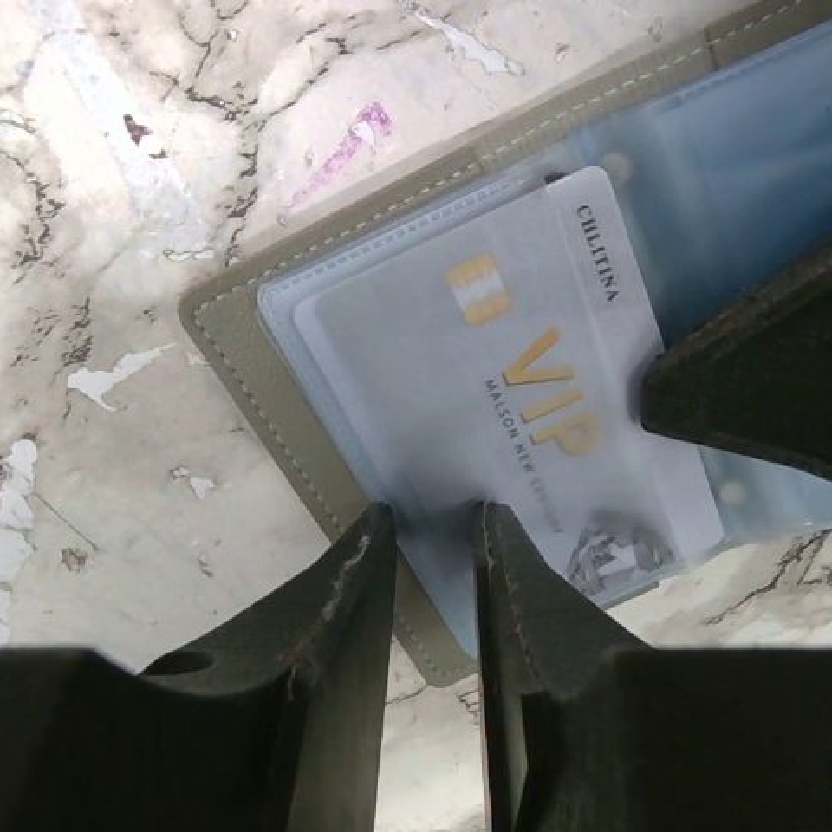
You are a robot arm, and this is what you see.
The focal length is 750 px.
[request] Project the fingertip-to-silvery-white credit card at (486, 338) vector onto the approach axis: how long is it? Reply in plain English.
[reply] Along the gripper's pointing direction, the silvery-white credit card at (486, 338) lies ahead of the fingertips by 0.7 inches.
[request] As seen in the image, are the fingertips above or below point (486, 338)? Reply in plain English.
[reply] The fingertips appear below point (486, 338) in the image.
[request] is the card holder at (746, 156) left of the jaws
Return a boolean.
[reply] False
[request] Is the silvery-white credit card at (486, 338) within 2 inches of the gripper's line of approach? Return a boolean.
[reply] True
